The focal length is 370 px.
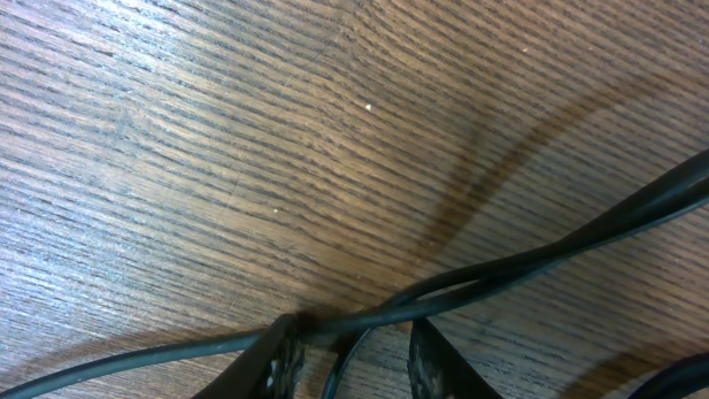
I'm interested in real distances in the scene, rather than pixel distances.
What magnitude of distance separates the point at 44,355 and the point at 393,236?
0.324 feet

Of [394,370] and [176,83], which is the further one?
[394,370]

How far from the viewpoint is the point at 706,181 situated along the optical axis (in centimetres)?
9.3

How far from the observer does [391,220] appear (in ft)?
0.307

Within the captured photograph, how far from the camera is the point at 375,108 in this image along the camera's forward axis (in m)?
0.086

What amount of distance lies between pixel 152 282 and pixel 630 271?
0.419ft

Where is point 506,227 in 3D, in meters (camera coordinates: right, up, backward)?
(0.039, -0.007, -0.095)

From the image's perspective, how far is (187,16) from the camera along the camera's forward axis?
7.9cm

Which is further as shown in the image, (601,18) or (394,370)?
(394,370)

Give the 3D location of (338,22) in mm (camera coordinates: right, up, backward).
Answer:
(-3, 38, -81)

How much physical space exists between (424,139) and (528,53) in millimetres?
30

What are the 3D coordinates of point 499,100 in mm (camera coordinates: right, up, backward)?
(34, 23, -87)

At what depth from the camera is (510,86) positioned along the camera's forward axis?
8.6cm

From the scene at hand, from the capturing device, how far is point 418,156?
0.294ft

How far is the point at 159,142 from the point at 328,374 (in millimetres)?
76

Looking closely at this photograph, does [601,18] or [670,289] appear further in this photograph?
[670,289]

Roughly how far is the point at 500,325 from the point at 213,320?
3.10 inches

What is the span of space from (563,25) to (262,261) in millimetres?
90

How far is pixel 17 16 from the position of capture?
0.078 meters

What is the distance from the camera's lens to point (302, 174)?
0.089 meters

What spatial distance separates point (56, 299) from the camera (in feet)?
0.312
